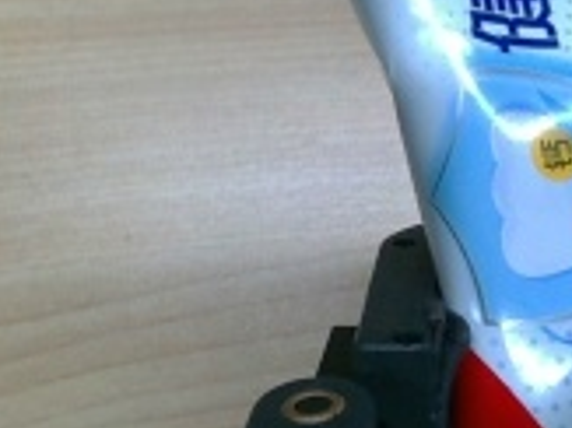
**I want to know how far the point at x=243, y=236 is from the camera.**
7.4 in

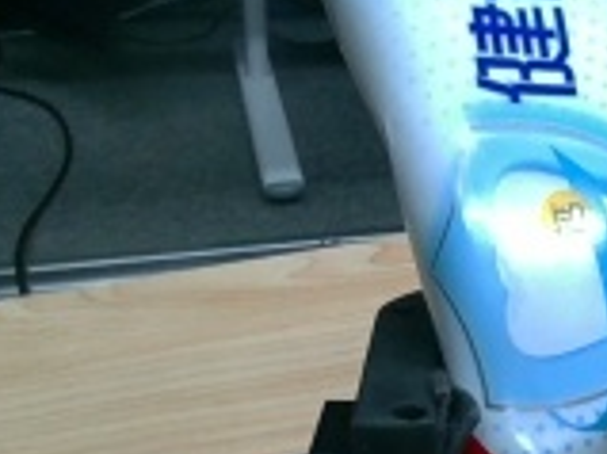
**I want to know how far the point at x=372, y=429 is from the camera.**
3.0 in

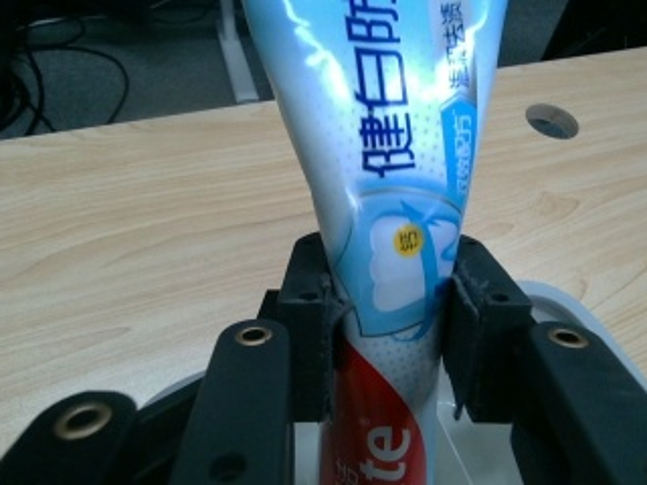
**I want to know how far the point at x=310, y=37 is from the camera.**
2.9 in

